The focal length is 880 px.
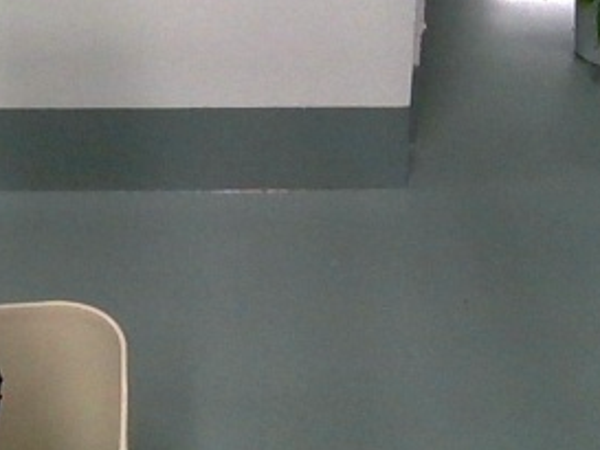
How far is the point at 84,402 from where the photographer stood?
2.053ft

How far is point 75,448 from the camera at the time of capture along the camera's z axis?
0.652 metres

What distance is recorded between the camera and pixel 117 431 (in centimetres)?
61.3

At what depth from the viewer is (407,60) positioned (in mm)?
1022
